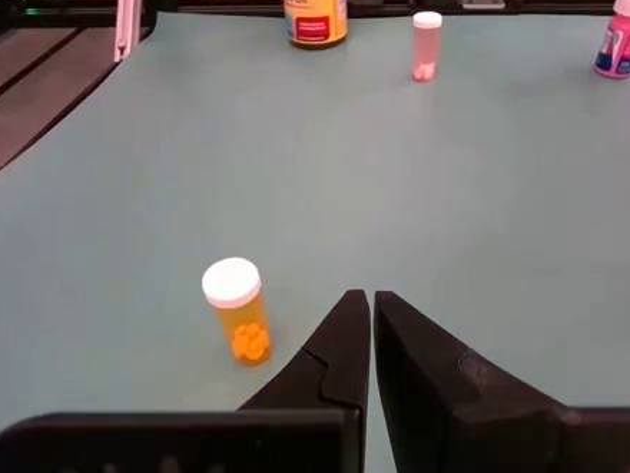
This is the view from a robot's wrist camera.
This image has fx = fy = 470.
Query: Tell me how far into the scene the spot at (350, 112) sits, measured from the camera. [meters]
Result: 0.446
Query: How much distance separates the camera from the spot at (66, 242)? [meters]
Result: 0.340
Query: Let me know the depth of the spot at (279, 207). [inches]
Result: 13.8
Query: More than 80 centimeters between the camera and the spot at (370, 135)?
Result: no
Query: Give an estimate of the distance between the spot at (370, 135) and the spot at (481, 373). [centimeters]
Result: 36.4
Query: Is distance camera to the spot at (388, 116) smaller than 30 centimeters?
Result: no
